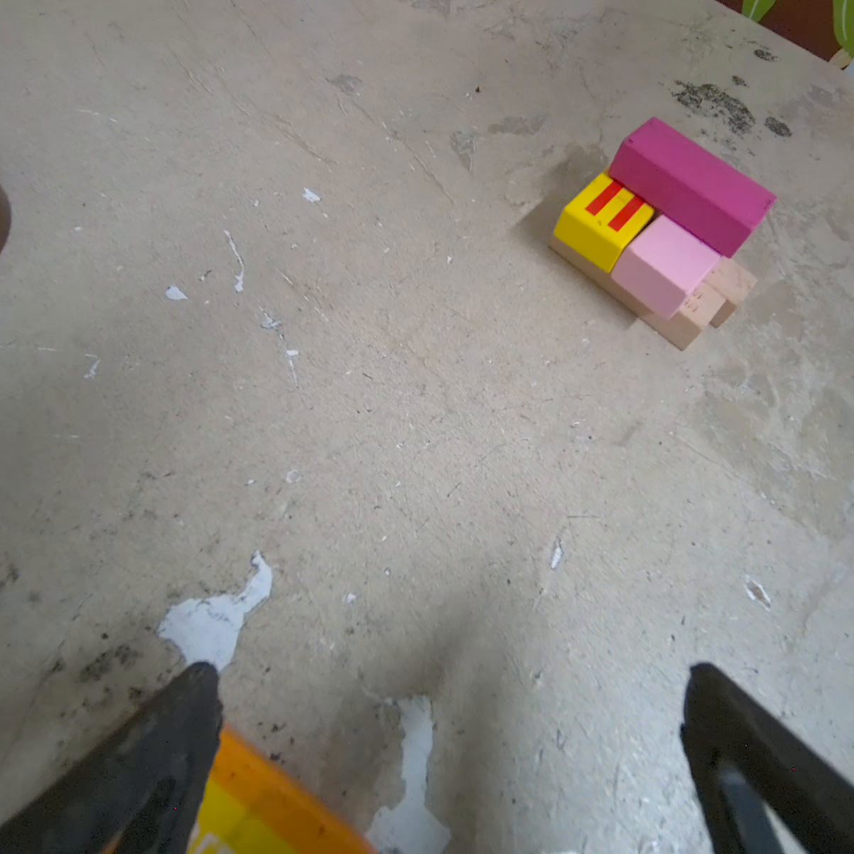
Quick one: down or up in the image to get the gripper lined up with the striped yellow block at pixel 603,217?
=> up
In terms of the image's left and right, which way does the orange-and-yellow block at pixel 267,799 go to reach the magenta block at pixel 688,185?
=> right
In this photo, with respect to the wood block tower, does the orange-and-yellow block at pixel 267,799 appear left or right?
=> left
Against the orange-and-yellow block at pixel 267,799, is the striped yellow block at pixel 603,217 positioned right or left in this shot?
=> right
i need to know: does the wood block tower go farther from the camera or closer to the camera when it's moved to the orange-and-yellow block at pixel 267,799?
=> closer
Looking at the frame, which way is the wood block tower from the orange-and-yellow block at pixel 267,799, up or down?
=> up
